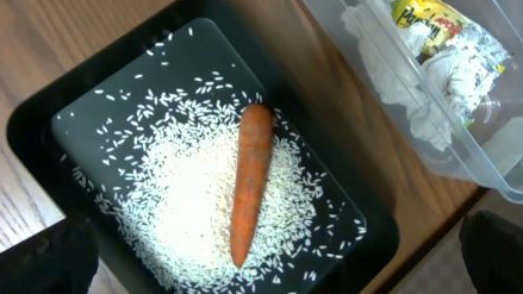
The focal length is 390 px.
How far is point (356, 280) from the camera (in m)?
0.330
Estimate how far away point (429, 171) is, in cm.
37.6
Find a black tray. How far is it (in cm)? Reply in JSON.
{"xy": [200, 11], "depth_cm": 33.4}
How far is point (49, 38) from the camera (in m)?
0.309
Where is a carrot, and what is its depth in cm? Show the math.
Position in the image: (256, 124)
Opposite edges: (244, 260), (258, 105)
Apparent size = sqrt((258 - 244)**2 + (260 - 105)**2) = 156 px
True size ~ 12.6 cm
Distance from the camera = focal length * true size / apparent size = 390 * 12.6 / 156 = 31.5 cm
